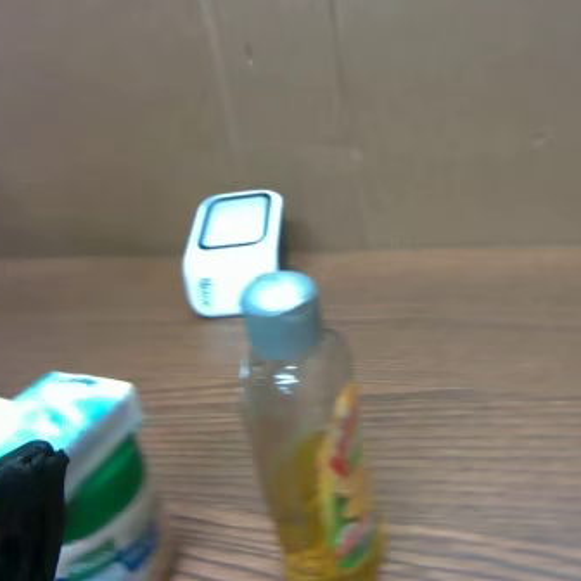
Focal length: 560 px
[request] How much is the width of the white scanner in millimetres?
[reply] 94 mm
[request] Along the viewing direction, how far away is the yellow bottle in millimetres?
[reply] 223 mm
[request] Please tell me the depth of the green carton as seen from the camera. Report lengths in millimetres.
[reply] 249 mm
